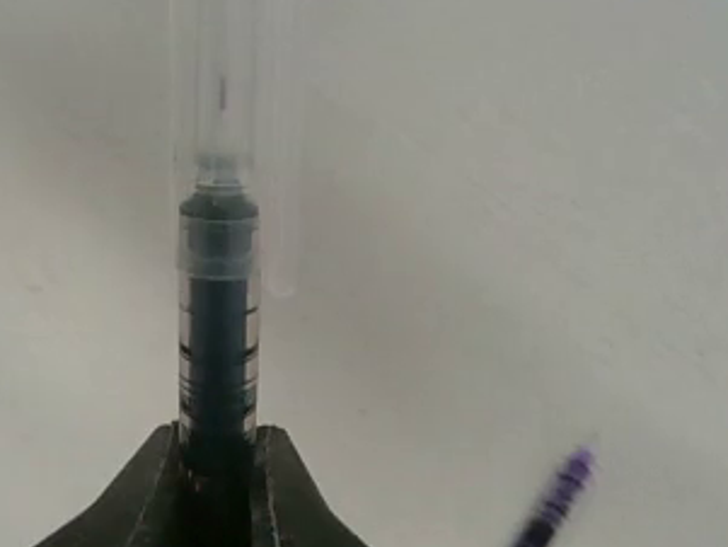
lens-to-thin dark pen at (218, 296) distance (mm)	114
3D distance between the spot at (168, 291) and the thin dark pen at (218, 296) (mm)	242
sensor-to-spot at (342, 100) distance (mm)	391
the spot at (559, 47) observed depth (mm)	405
